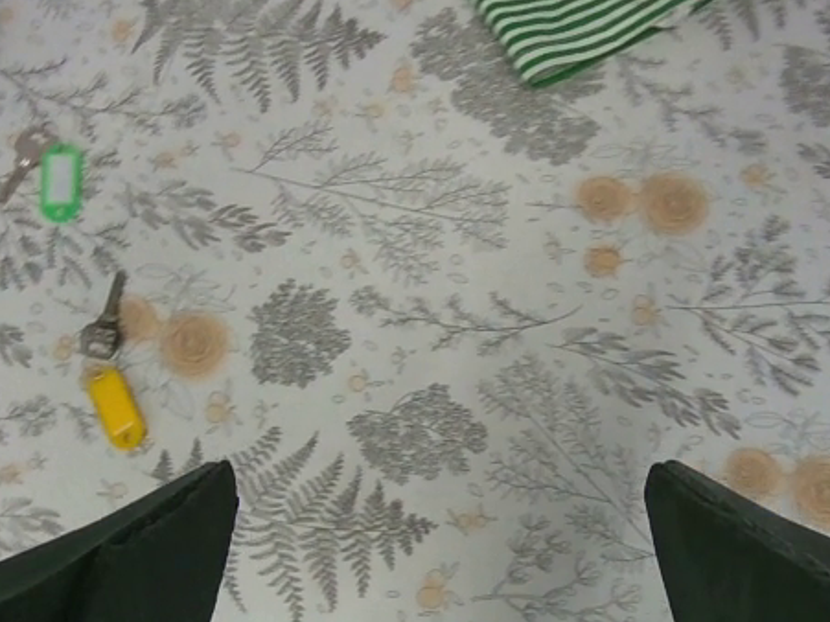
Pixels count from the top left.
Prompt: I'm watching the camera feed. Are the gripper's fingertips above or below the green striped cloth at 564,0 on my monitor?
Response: Below

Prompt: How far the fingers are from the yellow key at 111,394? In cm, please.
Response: 31.2 centimeters

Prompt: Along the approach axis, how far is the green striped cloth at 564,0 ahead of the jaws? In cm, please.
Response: 38.2 centimeters

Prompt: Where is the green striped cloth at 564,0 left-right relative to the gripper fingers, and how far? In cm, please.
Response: Right 7.1 centimeters

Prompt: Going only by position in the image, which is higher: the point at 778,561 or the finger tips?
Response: The finger tips

